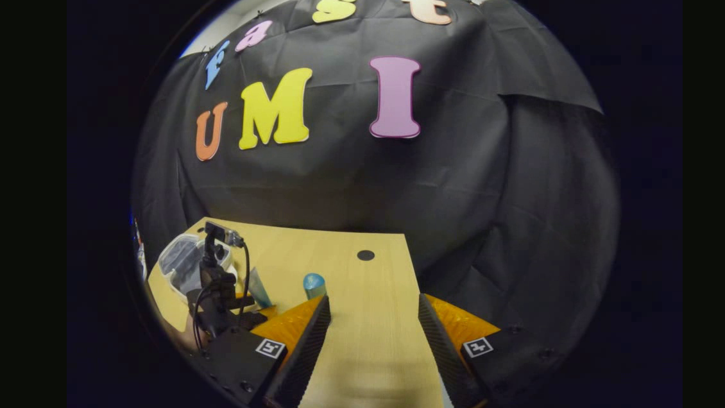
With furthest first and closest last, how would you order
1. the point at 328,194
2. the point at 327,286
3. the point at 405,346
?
the point at 328,194 → the point at 327,286 → the point at 405,346

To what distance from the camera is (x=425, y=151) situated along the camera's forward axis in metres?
0.639

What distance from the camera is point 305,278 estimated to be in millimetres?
305

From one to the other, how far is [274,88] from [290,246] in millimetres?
694

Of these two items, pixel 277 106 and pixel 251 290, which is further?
pixel 277 106

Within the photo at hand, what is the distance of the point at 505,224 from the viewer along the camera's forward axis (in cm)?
66.1

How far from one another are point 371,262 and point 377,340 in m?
0.288

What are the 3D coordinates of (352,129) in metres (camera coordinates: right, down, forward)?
(-0.035, -0.276, 0.614)

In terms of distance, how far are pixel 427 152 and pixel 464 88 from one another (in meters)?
0.327

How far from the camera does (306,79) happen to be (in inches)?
22.90

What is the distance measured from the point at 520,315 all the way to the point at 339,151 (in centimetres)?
102.1

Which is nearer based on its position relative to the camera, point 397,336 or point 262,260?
point 397,336

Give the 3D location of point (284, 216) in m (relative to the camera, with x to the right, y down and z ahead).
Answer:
(-0.326, 0.058, 0.793)

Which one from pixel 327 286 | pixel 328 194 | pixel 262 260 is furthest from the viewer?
pixel 328 194

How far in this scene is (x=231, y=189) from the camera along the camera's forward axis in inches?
31.40

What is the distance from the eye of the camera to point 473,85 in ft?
1.761

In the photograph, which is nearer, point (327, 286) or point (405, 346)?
point (405, 346)

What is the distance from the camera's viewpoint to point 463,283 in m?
0.863

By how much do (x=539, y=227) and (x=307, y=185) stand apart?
87.0 cm

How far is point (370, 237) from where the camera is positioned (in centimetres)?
72.4

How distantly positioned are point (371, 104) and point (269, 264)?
2.161 ft

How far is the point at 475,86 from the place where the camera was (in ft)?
1.767

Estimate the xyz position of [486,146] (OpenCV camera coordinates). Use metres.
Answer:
(0.453, -0.245, 0.612)
